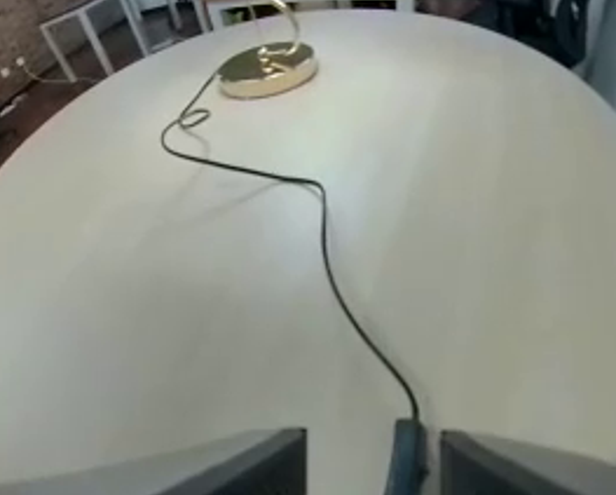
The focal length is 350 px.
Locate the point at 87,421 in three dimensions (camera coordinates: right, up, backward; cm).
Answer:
(-16.7, -12.4, -23.1)

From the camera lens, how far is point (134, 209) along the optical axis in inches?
14.89

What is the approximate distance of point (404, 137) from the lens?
1.196ft

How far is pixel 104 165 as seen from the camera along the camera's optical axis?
462 millimetres

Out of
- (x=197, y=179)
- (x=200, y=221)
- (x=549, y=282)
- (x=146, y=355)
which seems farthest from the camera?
(x=197, y=179)

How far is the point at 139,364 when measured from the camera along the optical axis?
0.253 metres

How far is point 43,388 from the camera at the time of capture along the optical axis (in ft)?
0.843

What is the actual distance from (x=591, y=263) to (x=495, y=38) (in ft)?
1.578

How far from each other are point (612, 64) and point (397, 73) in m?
1.207

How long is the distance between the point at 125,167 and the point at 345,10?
1.884 ft

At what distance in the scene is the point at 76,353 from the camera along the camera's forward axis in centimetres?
27.2

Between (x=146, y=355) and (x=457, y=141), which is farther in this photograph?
(x=457, y=141)

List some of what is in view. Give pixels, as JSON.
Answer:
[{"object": "inline cord switch", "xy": [404, 479]}]

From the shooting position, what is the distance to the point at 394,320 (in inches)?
9.12

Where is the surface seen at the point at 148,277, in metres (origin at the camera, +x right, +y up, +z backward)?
(-0.142, -0.026, -0.308)

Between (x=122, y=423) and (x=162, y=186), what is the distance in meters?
0.255

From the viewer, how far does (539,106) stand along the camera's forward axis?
0.364 m

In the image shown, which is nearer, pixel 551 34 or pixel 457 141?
pixel 457 141
